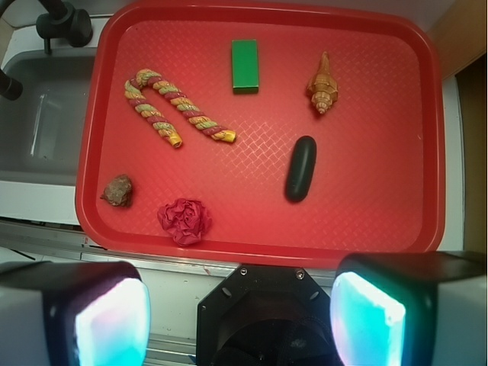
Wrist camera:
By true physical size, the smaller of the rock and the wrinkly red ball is the rock.
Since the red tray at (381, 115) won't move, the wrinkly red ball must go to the right in the image to meet it.
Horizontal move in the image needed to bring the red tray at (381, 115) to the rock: left.
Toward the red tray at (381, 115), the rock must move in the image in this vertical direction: up.
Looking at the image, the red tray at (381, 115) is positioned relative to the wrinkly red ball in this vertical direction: up.
